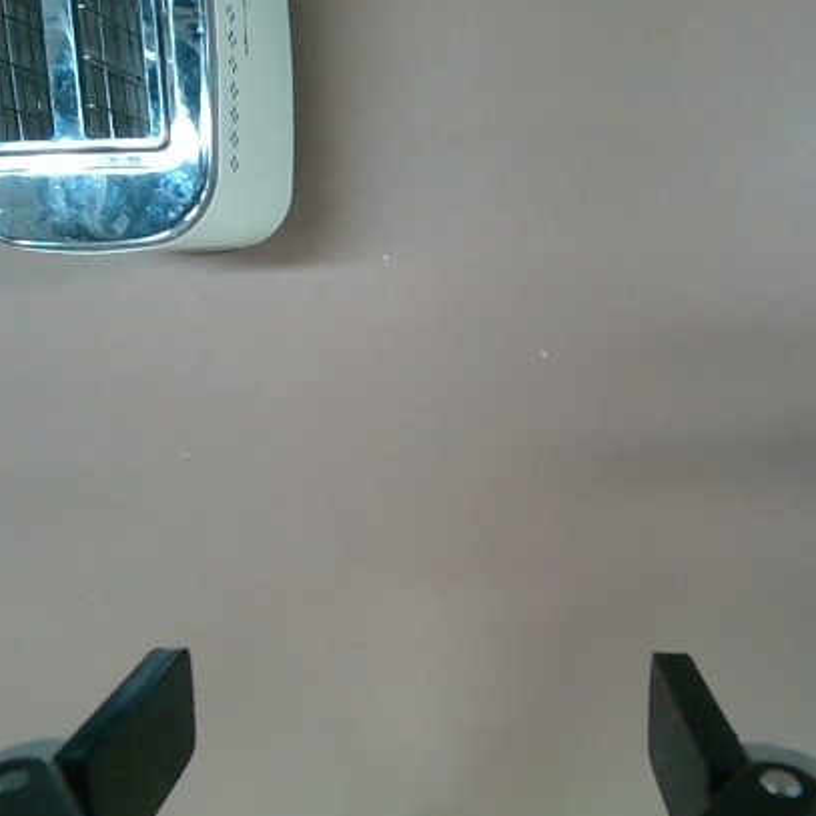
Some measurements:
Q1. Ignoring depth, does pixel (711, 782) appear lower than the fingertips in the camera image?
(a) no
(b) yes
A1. b

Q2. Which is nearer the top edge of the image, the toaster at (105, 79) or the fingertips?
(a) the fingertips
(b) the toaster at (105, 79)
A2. b

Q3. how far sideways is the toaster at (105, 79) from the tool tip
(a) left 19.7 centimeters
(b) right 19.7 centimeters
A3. a

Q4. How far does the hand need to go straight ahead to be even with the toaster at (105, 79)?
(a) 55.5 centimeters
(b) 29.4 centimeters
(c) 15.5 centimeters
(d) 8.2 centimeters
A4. b

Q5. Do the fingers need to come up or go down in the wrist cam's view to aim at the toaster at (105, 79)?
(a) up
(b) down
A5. a

